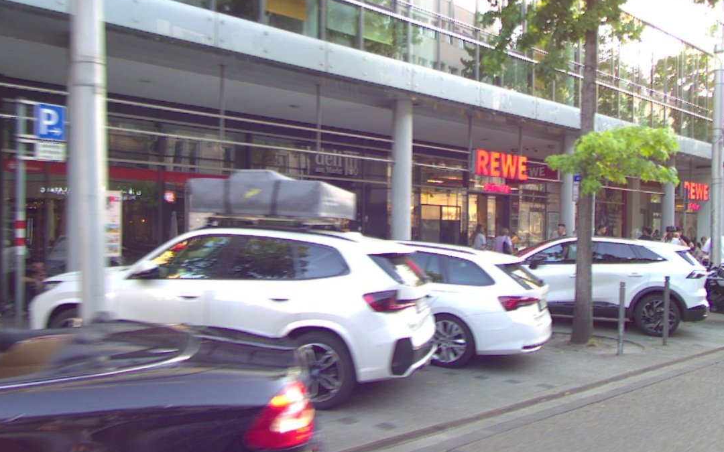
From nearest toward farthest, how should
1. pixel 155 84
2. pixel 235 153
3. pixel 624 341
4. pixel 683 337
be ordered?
pixel 624 341 → pixel 683 337 → pixel 155 84 → pixel 235 153

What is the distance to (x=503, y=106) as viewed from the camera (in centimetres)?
1478

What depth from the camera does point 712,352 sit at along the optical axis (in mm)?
9643

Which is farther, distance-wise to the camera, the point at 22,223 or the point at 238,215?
the point at 22,223

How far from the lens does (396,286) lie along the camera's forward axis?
6.18 m

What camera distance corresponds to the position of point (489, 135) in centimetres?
1778

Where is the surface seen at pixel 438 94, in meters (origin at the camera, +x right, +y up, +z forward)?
(1.51, 2.52, 13.38)

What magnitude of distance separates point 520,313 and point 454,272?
92 cm

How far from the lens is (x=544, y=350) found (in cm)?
934

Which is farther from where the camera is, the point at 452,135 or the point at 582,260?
the point at 452,135

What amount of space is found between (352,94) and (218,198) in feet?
22.4

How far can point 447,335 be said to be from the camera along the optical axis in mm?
8196

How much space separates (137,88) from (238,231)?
21.5 ft

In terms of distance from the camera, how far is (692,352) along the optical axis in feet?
31.6

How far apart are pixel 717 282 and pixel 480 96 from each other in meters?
5.83

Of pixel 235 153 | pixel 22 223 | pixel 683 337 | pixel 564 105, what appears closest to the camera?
pixel 22 223

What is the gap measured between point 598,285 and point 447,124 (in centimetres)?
596

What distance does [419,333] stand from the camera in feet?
21.2

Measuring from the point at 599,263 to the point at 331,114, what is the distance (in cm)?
644

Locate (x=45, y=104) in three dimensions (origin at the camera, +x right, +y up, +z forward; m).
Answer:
(-5.51, 2.04, 11.37)

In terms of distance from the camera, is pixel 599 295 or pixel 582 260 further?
pixel 599 295

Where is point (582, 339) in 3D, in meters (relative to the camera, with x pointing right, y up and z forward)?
(3.32, -1.65, 10.21)

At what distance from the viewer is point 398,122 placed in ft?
43.6
